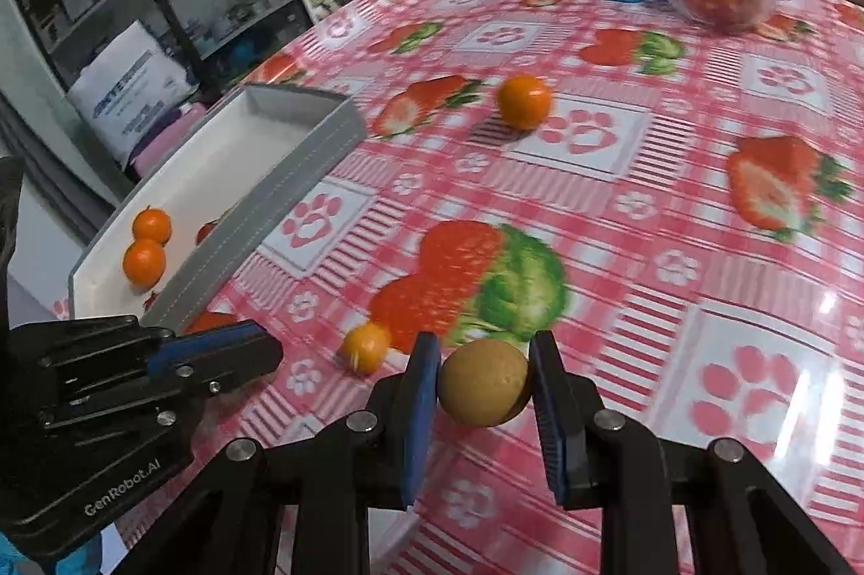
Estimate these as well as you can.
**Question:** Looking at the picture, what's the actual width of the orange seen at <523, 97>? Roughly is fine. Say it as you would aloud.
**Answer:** Thirty-three millimetres.

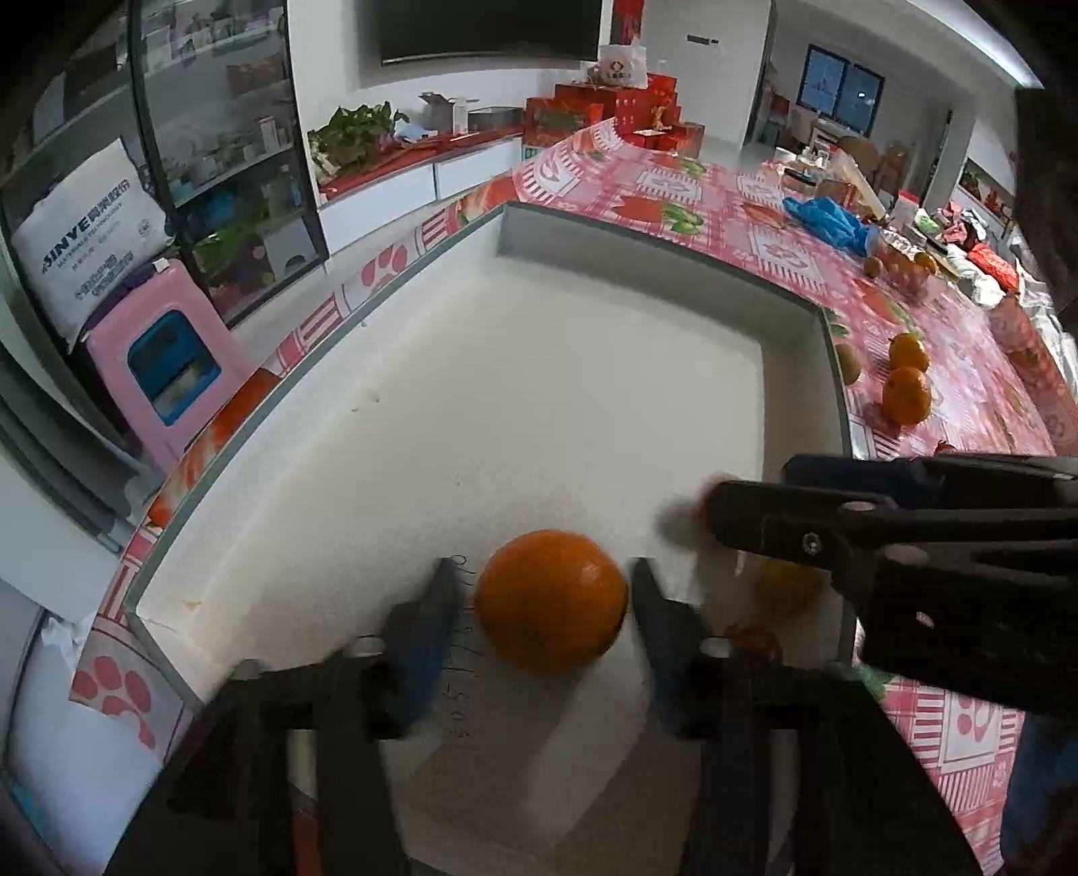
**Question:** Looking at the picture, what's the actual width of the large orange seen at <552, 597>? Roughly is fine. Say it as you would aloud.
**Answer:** Forty millimetres.

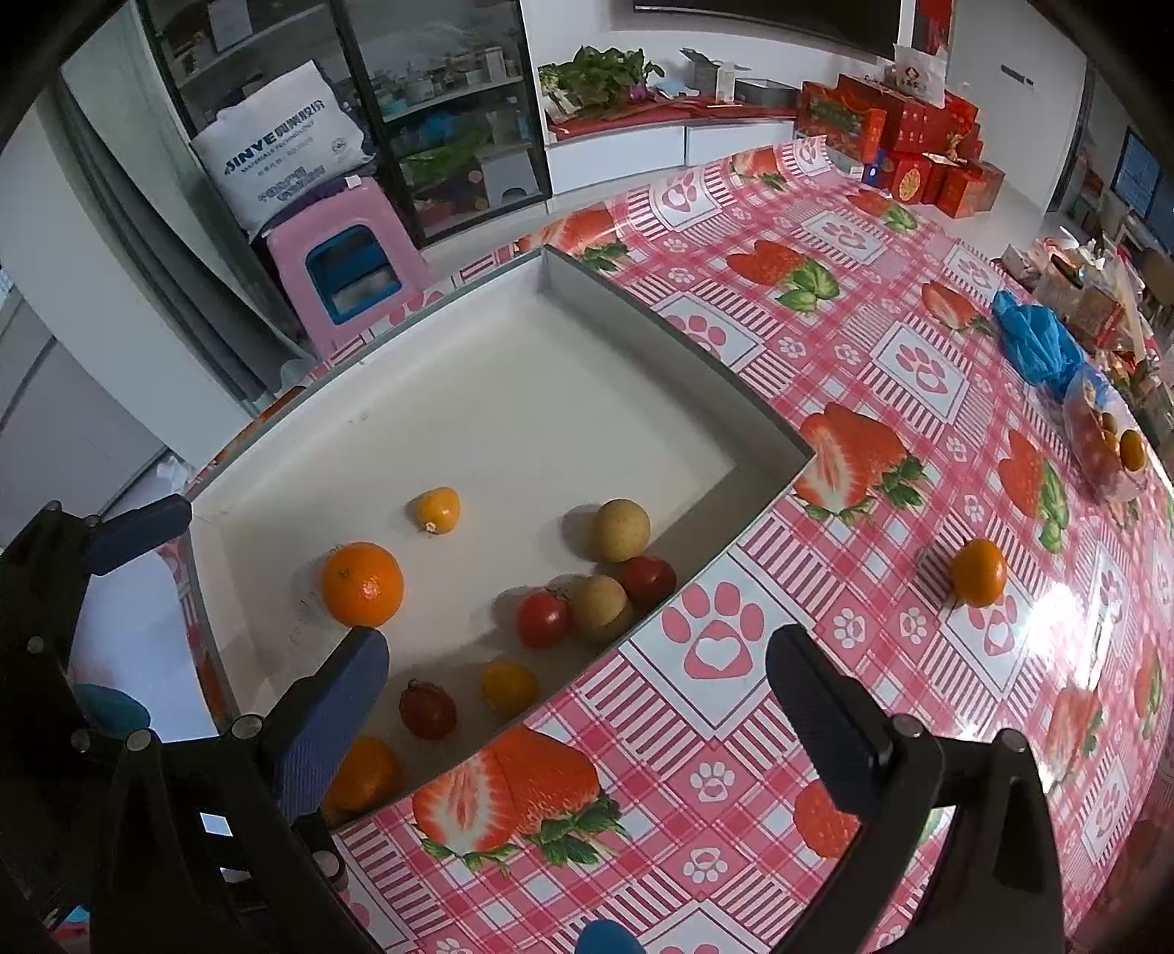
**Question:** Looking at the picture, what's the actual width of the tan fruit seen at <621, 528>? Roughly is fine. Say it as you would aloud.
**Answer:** Twenty-five millimetres.

